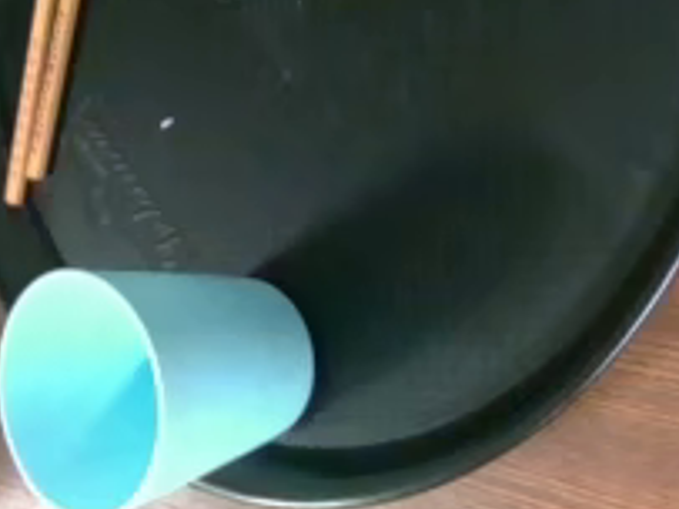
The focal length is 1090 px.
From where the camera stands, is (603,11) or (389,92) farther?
(389,92)

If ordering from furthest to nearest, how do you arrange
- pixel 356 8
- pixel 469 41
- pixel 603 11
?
1. pixel 356 8
2. pixel 469 41
3. pixel 603 11

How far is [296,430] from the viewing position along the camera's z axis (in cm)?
38.8

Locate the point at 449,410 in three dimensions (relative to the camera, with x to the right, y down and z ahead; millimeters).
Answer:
(35, 49, 349)

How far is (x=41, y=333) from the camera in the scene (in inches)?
13.82

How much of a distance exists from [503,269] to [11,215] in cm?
23.9

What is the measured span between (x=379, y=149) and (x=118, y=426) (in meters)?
0.128

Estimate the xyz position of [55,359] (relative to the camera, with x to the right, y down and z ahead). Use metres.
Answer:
(-0.093, 0.034, 0.359)

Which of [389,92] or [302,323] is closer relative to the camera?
[389,92]

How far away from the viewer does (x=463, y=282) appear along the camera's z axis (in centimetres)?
34.2

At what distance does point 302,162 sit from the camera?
0.378 metres

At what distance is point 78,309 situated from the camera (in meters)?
0.350

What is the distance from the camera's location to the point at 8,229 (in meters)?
0.471

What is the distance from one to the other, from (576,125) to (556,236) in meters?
0.033

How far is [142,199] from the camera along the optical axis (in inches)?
16.88

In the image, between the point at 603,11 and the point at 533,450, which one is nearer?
the point at 603,11

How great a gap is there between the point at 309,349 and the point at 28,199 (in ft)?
0.551

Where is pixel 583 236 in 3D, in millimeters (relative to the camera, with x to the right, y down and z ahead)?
(71, -6, 316)

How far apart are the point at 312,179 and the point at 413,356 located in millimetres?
70

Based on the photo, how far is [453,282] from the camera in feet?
1.130

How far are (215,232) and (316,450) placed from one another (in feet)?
0.289

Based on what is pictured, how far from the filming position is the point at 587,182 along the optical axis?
0.314 metres

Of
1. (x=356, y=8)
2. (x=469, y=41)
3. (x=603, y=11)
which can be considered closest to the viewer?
(x=603, y=11)
